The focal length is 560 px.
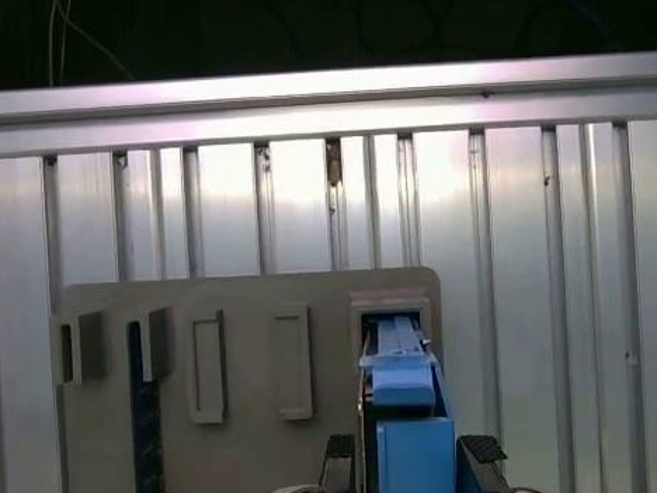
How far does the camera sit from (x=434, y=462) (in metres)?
0.146

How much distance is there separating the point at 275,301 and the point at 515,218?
0.139 meters

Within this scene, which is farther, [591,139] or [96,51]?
[96,51]

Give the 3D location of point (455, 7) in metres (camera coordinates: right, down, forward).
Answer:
(0.258, -0.485, 1.109)

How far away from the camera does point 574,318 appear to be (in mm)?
298

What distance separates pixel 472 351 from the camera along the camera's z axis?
30.1cm

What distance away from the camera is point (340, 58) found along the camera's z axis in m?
1.132

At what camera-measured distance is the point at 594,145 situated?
0.297 m

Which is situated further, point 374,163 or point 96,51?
point 96,51

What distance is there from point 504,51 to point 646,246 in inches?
36.13

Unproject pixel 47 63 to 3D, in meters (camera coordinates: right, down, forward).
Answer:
(-0.582, -0.379, 1.193)

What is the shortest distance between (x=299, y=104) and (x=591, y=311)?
0.199 metres

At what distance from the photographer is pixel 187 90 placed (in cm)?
31.4

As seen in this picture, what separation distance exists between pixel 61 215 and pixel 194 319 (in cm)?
10.1

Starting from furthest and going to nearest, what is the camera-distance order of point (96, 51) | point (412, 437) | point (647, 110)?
1. point (96, 51)
2. point (647, 110)
3. point (412, 437)

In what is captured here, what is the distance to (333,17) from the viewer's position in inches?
44.58

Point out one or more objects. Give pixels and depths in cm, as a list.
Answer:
- disk (414, 462): 14.6 cm
- fixture (247, 308): 30.3 cm

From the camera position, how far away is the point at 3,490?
1.074 feet
